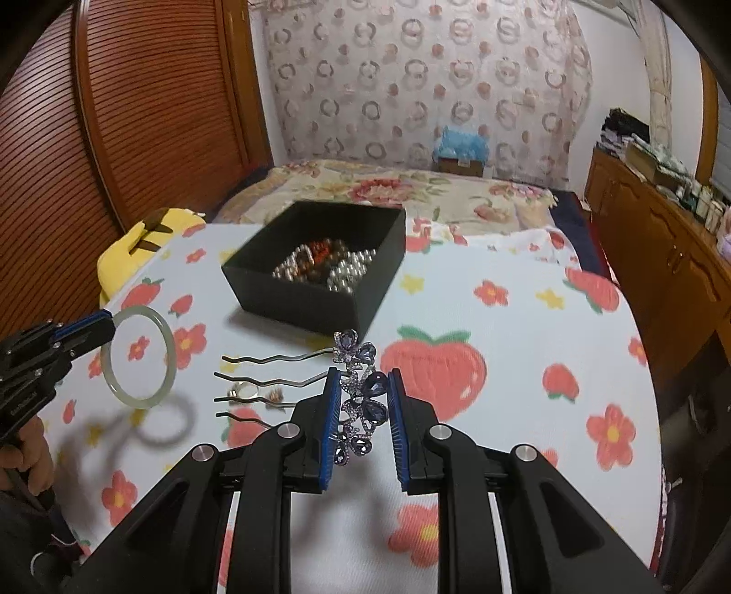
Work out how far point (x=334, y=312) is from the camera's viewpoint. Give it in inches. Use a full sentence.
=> Point (x=334, y=312) is at a depth of 7.9 in.
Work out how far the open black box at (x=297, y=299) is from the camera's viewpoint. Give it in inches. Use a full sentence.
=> The open black box at (x=297, y=299) is at a depth of 8.2 in.
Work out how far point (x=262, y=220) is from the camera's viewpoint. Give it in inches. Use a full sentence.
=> Point (x=262, y=220) is at a depth of 36.7 in.
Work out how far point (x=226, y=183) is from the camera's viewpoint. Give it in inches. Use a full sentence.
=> Point (x=226, y=183) is at a depth of 42.6 in.
